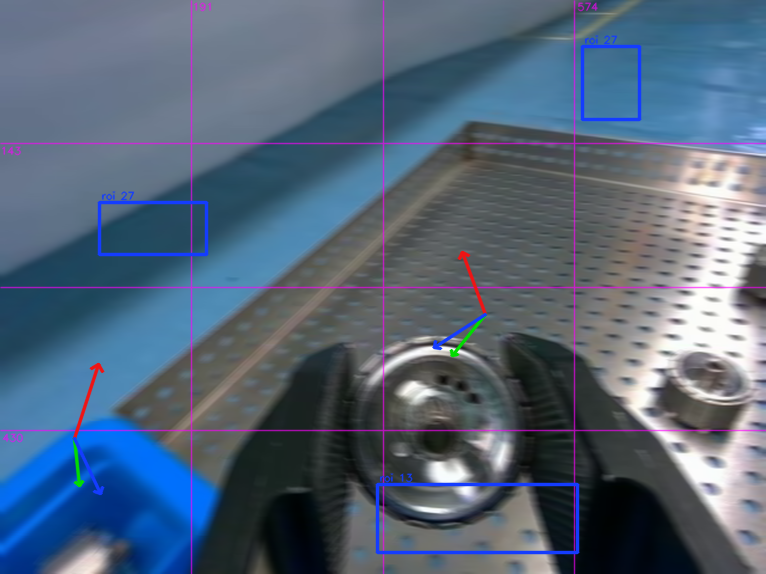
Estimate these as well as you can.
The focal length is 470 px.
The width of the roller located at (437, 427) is 3.1 cm.
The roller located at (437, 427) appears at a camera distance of 8.4 cm.
